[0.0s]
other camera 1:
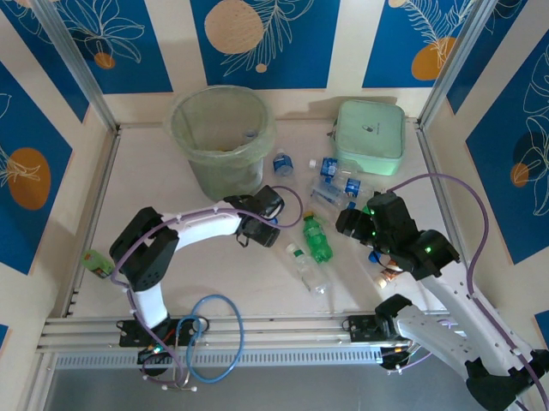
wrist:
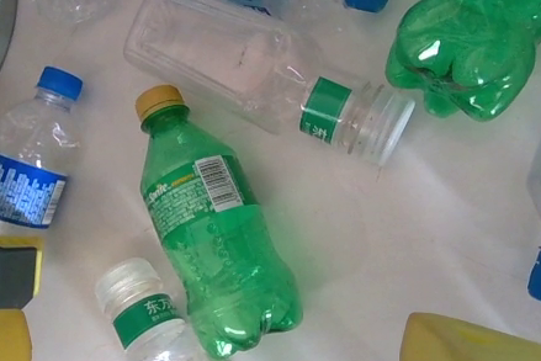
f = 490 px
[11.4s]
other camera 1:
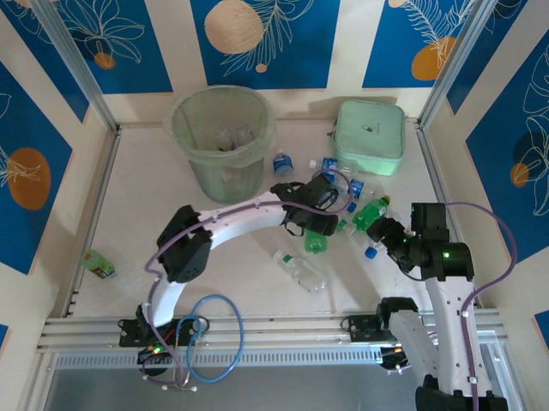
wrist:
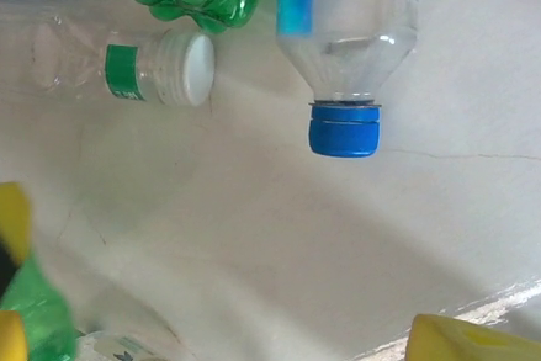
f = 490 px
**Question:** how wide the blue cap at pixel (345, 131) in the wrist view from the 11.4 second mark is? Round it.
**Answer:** 3 cm

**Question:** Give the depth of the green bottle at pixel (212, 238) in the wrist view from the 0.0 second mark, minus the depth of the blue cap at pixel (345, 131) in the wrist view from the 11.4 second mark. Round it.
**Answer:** 5 cm

